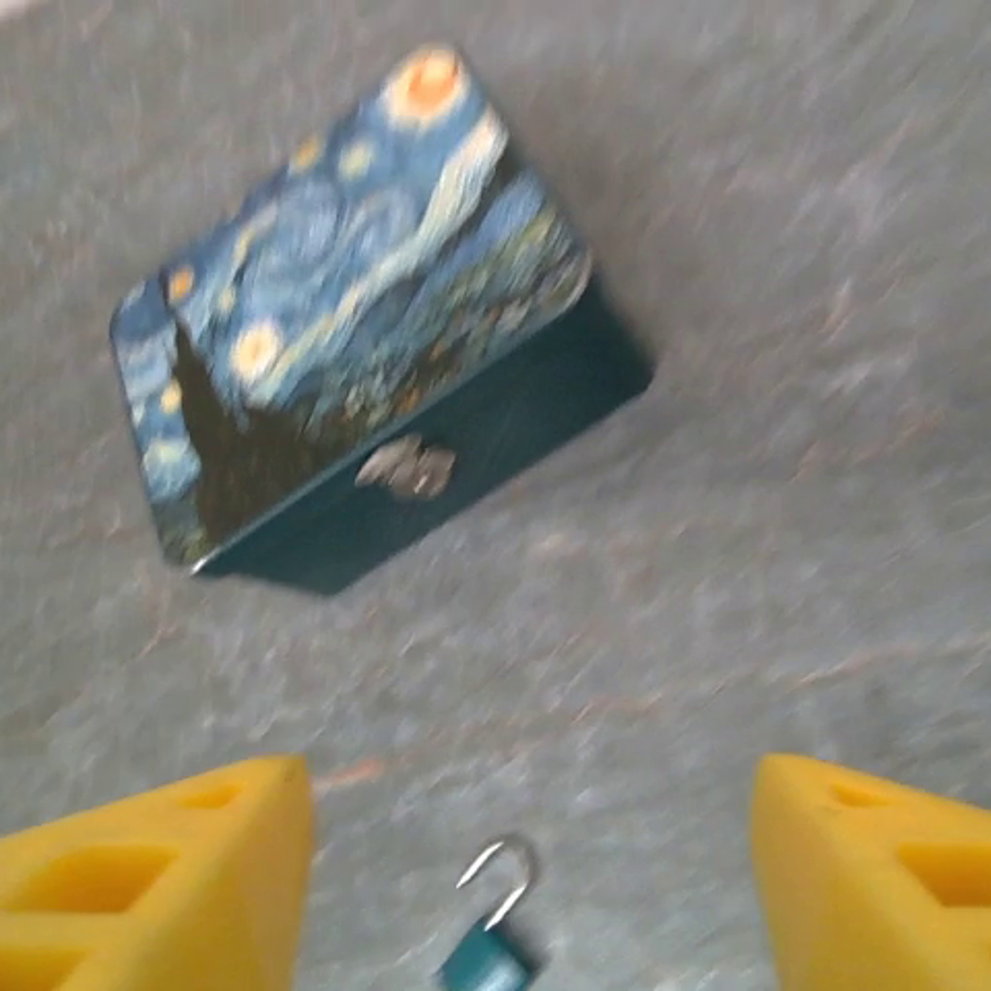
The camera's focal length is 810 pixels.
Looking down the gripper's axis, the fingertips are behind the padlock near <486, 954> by 3.9 in.
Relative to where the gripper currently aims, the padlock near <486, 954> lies 0.6 in left and 7.0 in down.
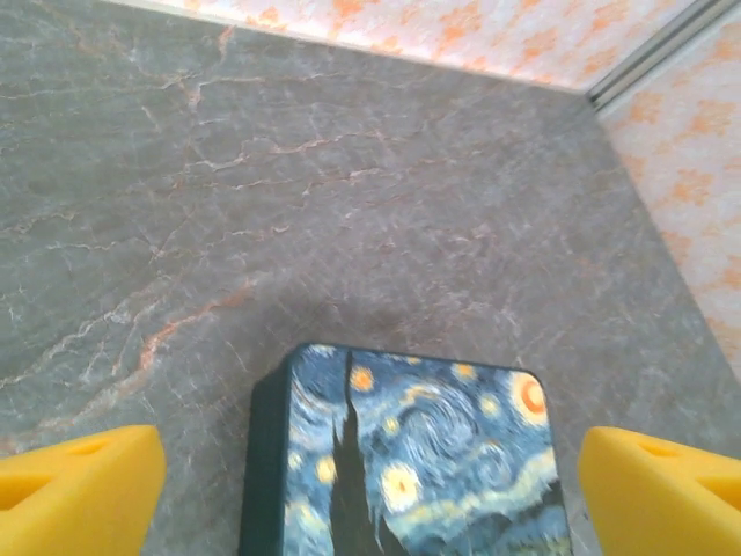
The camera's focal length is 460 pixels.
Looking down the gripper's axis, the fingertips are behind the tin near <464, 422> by 4.9 in.
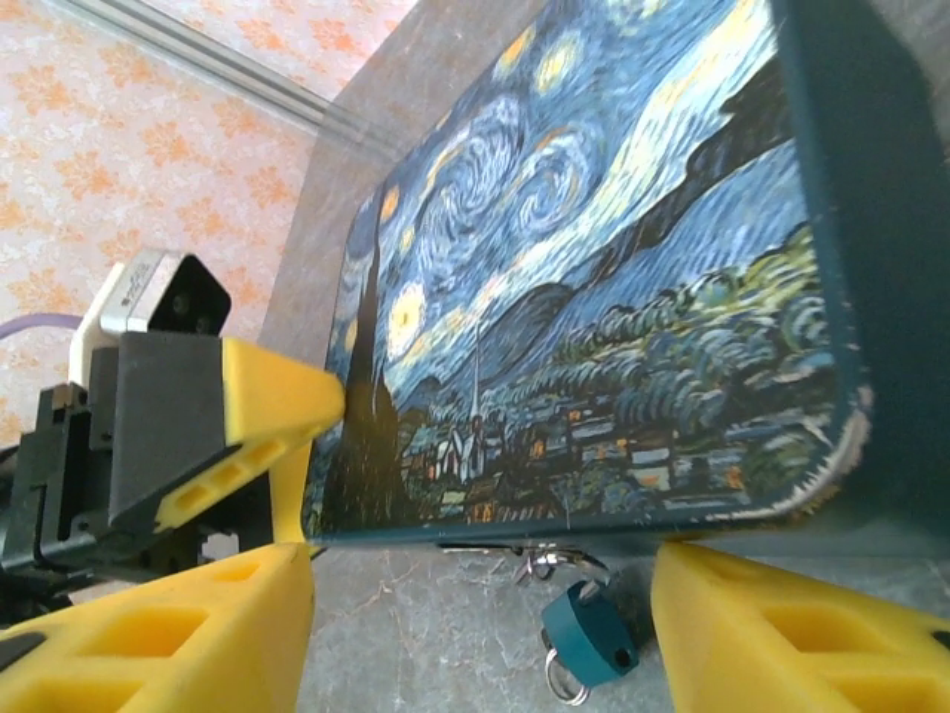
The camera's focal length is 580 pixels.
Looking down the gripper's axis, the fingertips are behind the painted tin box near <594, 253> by 1.3 in.
